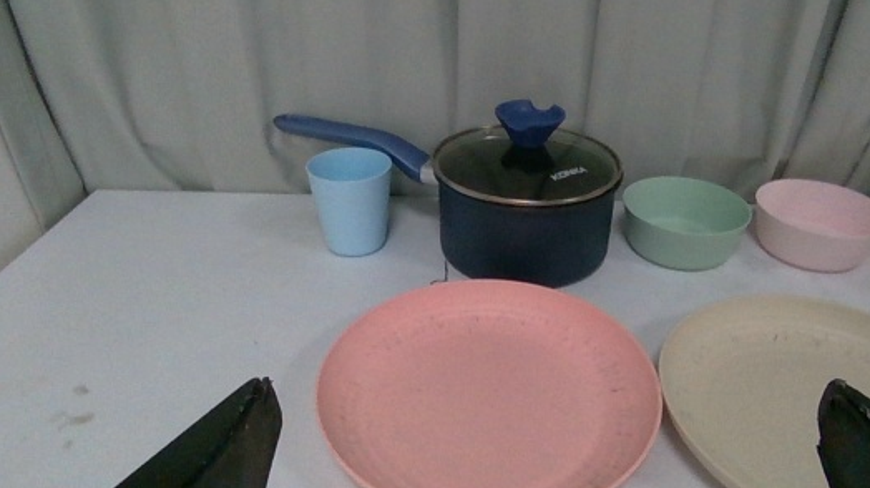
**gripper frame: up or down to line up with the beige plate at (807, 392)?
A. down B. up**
A. down

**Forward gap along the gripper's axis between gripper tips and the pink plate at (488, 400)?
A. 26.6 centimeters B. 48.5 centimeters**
A. 26.6 centimeters

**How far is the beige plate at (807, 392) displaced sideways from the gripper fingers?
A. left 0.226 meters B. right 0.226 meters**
B. right 0.226 meters

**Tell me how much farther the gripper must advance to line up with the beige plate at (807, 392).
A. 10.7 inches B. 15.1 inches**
A. 10.7 inches

